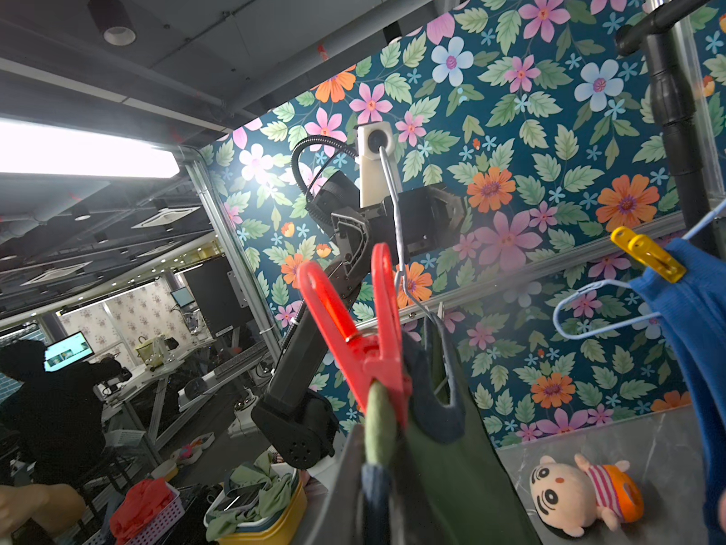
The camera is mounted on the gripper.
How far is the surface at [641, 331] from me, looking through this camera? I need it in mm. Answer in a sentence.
From the viewpoint of this photo, the surface at [641, 331] is 686 mm away.
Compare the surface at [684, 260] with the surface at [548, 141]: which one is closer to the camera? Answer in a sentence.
For the surface at [684, 260] versus the surface at [548, 141], closer to the camera is the surface at [684, 260].
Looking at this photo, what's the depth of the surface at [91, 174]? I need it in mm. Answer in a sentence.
Relative to the camera, the surface at [91, 174] sits at a depth of 503 mm.
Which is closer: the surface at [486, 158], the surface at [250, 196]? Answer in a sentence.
Between the surface at [486, 158] and the surface at [250, 196], the one more in the foreground is the surface at [486, 158].
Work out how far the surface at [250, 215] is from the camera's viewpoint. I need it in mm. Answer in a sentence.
Measured from the camera, the surface at [250, 215] is 788 mm away.
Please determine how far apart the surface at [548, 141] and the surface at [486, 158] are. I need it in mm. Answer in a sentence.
Between the surface at [548, 141] and the surface at [486, 158], the distance is 125 mm.
